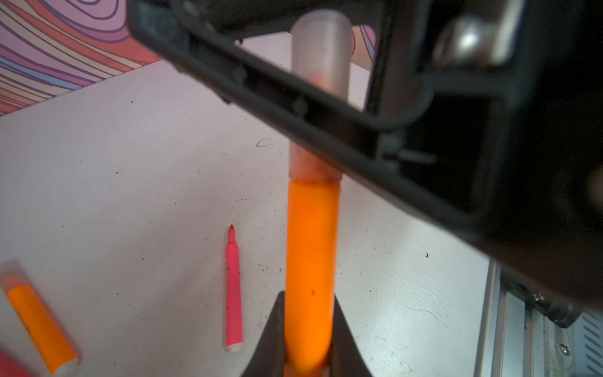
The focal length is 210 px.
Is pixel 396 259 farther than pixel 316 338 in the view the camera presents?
Yes

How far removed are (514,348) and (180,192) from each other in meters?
0.442

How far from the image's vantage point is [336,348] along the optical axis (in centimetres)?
6.6

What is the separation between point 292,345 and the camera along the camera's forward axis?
0.065m

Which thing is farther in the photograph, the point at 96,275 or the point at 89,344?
the point at 96,275

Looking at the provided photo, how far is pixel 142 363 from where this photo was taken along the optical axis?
0.192m

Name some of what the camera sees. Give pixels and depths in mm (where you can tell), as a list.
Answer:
- held orange pen (310, 254)
- pale cap (321, 49): 58 mm

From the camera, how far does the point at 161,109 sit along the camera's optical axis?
380mm

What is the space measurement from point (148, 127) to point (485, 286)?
1.784 ft

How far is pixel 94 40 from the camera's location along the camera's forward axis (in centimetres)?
39.9

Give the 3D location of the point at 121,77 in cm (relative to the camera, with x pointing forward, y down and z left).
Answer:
(41.6, -19.8, 36.0)

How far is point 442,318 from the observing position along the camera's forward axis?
245mm

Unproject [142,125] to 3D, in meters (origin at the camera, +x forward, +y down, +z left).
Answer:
(0.353, -0.093, 0.271)

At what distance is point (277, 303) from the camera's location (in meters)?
0.083

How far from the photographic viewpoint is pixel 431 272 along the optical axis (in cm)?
27.3

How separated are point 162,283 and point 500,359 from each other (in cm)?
37.5

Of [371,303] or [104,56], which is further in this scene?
[104,56]

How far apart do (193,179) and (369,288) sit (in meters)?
0.273
